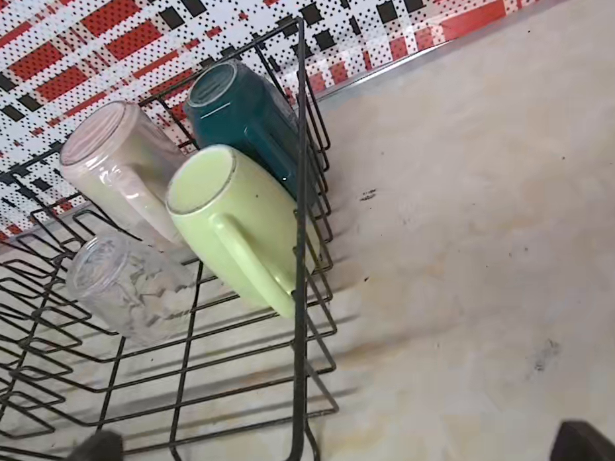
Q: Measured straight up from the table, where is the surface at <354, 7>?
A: 1.9 inches
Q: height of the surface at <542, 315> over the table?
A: 0.0 inches
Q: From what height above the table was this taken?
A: 11.5 inches
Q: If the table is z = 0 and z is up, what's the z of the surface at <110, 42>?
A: 5.6 inches
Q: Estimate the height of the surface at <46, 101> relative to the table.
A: 4.8 inches
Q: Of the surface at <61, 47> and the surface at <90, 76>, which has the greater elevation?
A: The surface at <61, 47>
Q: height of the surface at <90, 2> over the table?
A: 7.2 inches
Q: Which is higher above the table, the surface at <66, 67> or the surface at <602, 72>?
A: The surface at <66, 67>
